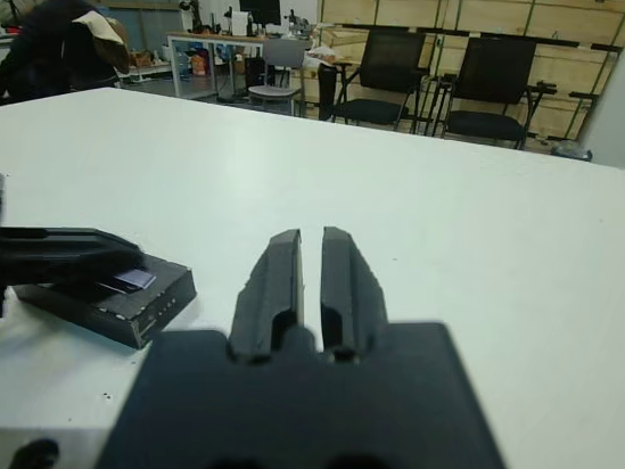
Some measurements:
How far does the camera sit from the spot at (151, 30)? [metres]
4.404 metres
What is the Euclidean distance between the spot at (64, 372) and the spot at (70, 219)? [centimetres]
19.7 centimetres
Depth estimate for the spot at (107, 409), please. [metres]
0.165 metres
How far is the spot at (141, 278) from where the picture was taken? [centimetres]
21.8 centimetres
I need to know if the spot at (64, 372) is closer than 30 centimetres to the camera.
Yes
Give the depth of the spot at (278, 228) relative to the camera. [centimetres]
32.9 centimetres
